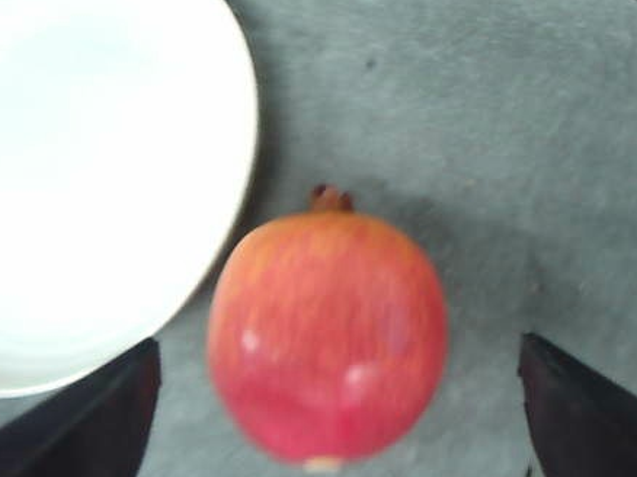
Can you estimate how wide the pomegranate at (327,339) actually is?
A. 1.5 in B. 2.9 in C. 5.6 in D. 0.8 in
B
distance from camera to the white plate at (61,106)?
A. 17.5 in B. 8.3 in C. 12.1 in D. 25.4 in
C
What's the camera's distance to the pomegranate at (327,339)?
A. 24.3 in B. 7.0 in C. 13.1 in
B
Can you measure the pomegranate at (327,339) to the white plate at (61,106)?
A. 15.4 in B. 7.7 in
B
